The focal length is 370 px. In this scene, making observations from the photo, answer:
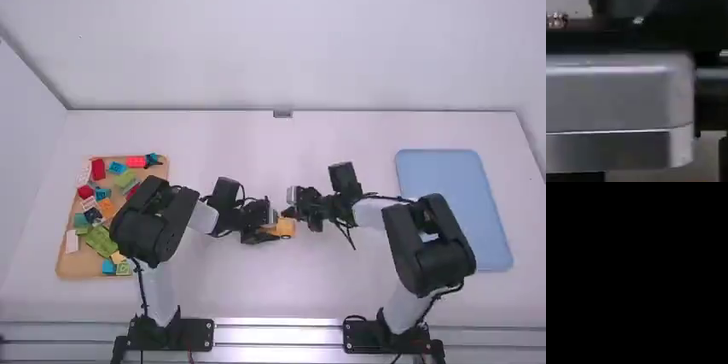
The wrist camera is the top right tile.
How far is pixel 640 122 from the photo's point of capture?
10.7 centimetres

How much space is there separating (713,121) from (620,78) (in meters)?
0.04

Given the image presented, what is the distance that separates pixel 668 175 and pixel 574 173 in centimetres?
7.8

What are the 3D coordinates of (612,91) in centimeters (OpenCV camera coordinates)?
(-0.7, 0.0, 10.6)

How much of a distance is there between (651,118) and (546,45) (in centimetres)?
3.8

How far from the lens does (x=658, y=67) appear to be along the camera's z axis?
0.343 ft

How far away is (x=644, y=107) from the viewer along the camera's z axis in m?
0.11

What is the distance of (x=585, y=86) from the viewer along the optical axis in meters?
0.11

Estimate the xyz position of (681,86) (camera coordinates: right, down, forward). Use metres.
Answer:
(0.012, -0.001, 0.106)

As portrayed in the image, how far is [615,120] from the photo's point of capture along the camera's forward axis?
4.24 inches

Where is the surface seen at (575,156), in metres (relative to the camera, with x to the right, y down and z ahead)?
(-0.018, 0.019, 0.112)

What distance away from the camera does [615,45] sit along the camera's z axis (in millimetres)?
117

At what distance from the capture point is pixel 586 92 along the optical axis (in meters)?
0.11

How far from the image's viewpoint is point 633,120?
0.351ft

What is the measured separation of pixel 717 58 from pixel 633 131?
43mm

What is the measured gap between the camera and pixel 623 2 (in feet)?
0.48
